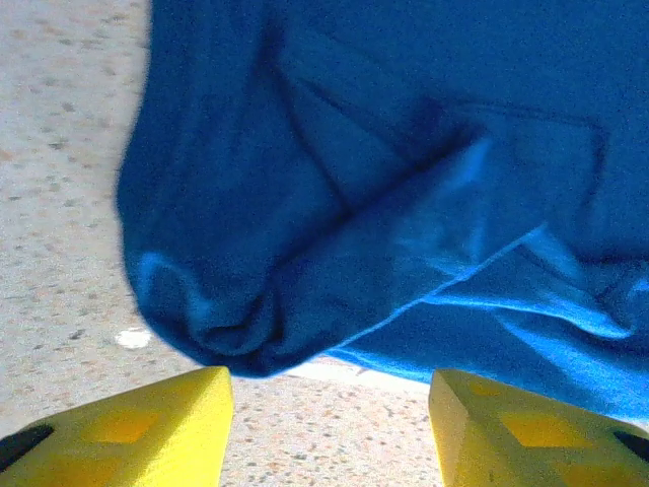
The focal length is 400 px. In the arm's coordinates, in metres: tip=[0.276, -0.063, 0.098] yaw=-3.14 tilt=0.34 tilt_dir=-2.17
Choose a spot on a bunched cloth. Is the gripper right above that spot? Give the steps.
Bunched cloth: at (385, 183)
Spot straight below the gripper: (298, 300)
Gap right in the picture ≈ 0.039 m
Gap up in the picture ≈ 0.045 m
Picture right, in the arm's axes = (cos(yaw), sin(yaw)) = (cos(-3.14), sin(-3.14)) = (-1.000, -0.002)
Picture up, in the arm's axes = (-sin(yaw), cos(yaw)) = (0.002, -1.000)
Move = gap right × picture right + gap up × picture up = 0.039 × (-1.000, -0.002) + 0.045 × (0.002, -1.000) = (-0.039, -0.045) m
Goal = tip + move = (0.276, -0.063) + (-0.039, -0.045) = (0.237, -0.108) m
Length of the move = √((-0.039)² + (-0.045)²) = 0.060 m
Lined up (within 0.02 m)? 0.060 ≥ 0.02, so no
